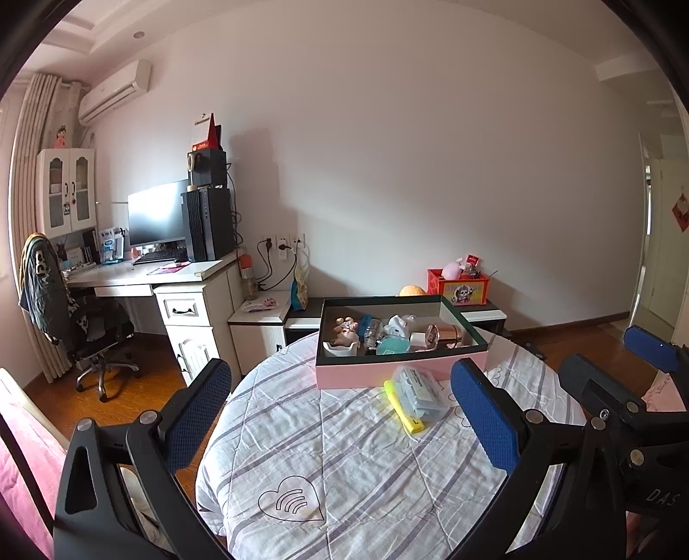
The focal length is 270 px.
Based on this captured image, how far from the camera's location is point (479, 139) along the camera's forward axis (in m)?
1.300

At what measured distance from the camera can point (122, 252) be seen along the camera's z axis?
1497 millimetres

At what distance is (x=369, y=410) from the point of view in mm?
338

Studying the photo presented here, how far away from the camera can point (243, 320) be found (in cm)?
125.4

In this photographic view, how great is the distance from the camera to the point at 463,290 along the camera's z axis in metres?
1.351

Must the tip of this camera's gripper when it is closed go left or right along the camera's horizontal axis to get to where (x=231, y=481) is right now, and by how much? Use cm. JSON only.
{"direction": "left", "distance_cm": 12.0}

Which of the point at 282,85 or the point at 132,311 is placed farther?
the point at 132,311

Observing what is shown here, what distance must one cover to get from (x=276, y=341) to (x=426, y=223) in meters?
1.055

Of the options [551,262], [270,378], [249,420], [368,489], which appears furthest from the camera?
[551,262]

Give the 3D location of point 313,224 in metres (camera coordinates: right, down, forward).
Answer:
(-0.145, -0.334, 1.477)

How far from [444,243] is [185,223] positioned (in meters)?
1.432

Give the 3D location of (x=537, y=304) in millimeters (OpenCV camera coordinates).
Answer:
(1488, 155, 1583)

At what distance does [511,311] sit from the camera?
1.602m

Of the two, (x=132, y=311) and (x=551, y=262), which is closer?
(x=551, y=262)

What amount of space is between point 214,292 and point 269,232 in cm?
52.0

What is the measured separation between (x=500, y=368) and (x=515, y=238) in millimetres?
1459

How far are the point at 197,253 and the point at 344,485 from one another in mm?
1259

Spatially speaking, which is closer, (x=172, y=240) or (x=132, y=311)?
(x=172, y=240)

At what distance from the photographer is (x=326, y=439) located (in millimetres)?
289

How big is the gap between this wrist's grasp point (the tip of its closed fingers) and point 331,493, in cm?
20.0

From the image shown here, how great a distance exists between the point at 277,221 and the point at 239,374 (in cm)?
89.5

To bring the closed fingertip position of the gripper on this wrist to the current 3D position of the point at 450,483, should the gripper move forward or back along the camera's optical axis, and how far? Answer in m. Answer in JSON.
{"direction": "forward", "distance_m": 0.076}

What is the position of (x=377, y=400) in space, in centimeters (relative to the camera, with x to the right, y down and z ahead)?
(5.6, 16.9, 35.6)

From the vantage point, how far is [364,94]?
125.5 cm

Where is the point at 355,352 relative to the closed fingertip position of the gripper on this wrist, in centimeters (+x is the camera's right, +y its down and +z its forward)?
(2.6, 7.4, 27.8)

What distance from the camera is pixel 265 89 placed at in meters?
1.243

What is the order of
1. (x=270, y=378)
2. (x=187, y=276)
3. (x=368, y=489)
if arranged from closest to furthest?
1. (x=368, y=489)
2. (x=270, y=378)
3. (x=187, y=276)
